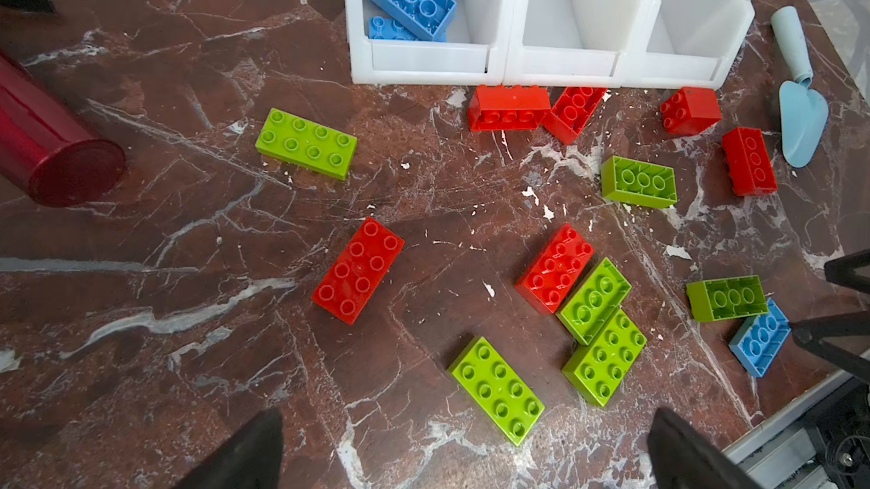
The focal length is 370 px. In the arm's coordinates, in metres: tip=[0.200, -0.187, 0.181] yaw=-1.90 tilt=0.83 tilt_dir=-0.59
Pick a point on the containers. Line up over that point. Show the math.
Containers: pixel (544, 65)
Going straight down, the gripper lands at: (392, 385)
Offset right in the image ≈ 0.110 m
Offset up in the image ≈ 0.233 m
Image right, in the arm's axes = (cos(yaw), sin(yaw)) = (cos(-1.90), sin(-1.90)) = (-0.323, -0.946)
Image up, in the arm's axes = (-sin(yaw), cos(yaw)) = (0.946, -0.323)
Move = offset right × image right + offset up × image up = 0.110 × (-0.323, -0.946) + 0.233 × (0.946, -0.323) = (0.185, -0.179) m
Target = tip + move = (0.200, -0.187) + (0.185, -0.179) = (0.385, -0.366) m
Length of the move = √(0.185² + (-0.179)²) = 0.257 m
Lined up before moving (within 0.02 m)? 0.257 ≥ 0.02, so no
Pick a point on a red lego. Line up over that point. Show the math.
Red lego: pixel (359, 269)
Going straight down, the gripper lands at: (392, 385)
Offset right in the image ≈ -0.028 m
Offset up in the image ≈ 0.070 m
Image right, in the arm's axes = (cos(yaw), sin(yaw)) = (cos(-1.90), sin(-1.90)) = (-0.323, -0.946)
Image up, in the arm's axes = (-sin(yaw), cos(yaw)) = (0.946, -0.323)
Move = offset right × image right + offset up × image up = -0.028 × (-0.323, -0.946) + 0.070 × (0.946, -0.323) = (0.075, 0.004) m
Target = tip + move = (0.200, -0.187) + (0.075, 0.004) = (0.275, -0.183) m
Length of the move = √(0.075² + 0.004²) = 0.075 m
Lined up before moving (within 0.02 m)? 0.075 ≥ 0.02, so no
